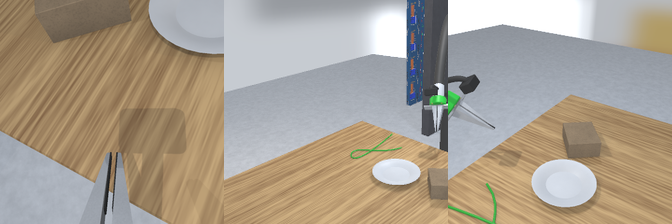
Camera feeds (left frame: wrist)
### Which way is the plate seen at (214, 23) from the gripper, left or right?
right

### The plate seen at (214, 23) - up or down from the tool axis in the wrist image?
up

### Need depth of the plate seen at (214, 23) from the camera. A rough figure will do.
260 mm

